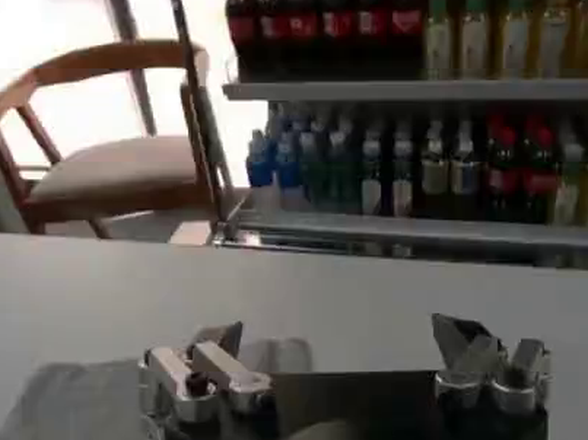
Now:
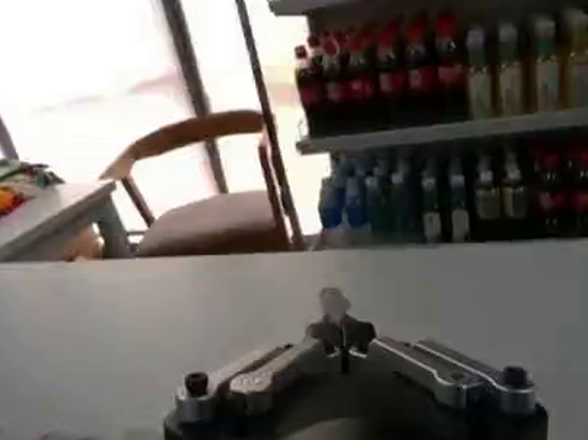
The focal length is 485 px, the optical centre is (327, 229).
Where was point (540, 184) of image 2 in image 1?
[493, 160]
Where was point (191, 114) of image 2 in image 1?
[116, 37]
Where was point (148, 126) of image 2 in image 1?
[62, 46]
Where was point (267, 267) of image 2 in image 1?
[116, 263]
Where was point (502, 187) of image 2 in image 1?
[451, 159]
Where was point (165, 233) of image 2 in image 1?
[71, 177]
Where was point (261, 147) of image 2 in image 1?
[183, 88]
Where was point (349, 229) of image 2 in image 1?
[279, 190]
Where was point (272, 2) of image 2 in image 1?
out of view
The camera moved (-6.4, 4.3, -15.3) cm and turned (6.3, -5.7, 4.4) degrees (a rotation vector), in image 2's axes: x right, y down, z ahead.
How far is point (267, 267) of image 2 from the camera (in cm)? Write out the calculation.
Match in image 1: (116, 263)
Lens distortion: small
Corrected for the turn = (116, 263) rotated by (-6.3, 5.7, -4.4) degrees = (174, 329)
Disparity in x = 174 - 267 = -93 px
Pixels from centre = 174 - 327 = -153 px
Depth = (focal length × move right - pixels from centre × move ahead) / disparity = (485 × (-6.4) - (-153) × (-15.3)) / (-93) = (-3104 - 2340.9) / (-93) = -5444.9 / (-93) = 58.5 cm
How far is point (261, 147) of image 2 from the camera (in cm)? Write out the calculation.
Match in image 1: (183, 88)
Lens distortion: small
Corrected for the turn = (183, 88) rotated by (-6.3, 5.7, -4.4) degrees = (229, 156)
Disparity in x = 229 - 261 = -32 px
Pixels from centre = 229 - 327 = -98 px
Depth = (focal length × move right - pixels from centre × move ahead) / disparity = (485 × (-6.4) - (-98) × (-15.3)) / (-32) = (-3104 - 1499.4) / (-32) = -4603.4 / (-32) = 143.9 cm
